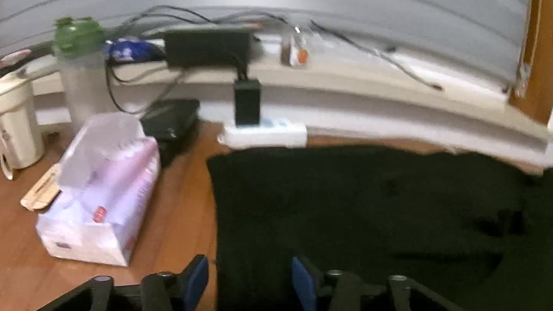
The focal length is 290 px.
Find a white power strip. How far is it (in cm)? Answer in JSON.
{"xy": [273, 131], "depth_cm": 41.8}
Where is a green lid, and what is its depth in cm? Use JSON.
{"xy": [78, 37], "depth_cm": 30.5}
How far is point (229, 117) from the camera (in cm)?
49.2
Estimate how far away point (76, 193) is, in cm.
21.7
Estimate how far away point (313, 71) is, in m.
0.401
